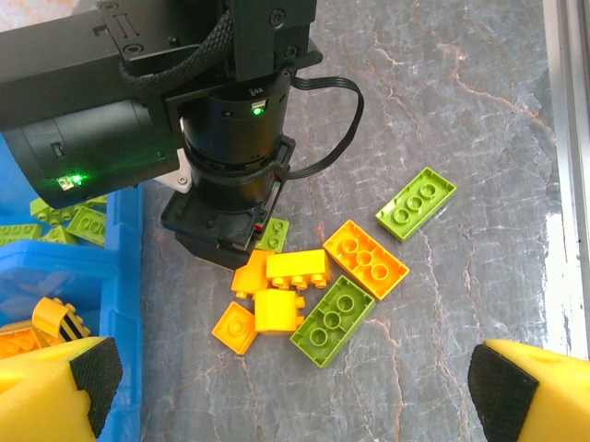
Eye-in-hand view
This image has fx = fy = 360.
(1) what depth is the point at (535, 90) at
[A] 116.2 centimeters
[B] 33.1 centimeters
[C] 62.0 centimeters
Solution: B
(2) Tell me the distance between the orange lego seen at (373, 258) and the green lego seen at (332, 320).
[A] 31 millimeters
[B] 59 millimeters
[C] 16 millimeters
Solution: B
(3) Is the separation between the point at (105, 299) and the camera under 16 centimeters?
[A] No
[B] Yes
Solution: A
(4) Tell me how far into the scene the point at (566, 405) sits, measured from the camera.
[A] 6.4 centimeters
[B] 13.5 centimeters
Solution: A
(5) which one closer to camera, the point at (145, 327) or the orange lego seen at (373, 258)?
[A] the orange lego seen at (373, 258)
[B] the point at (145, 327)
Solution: A
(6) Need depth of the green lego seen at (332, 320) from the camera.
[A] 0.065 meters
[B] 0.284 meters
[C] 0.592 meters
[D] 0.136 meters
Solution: B
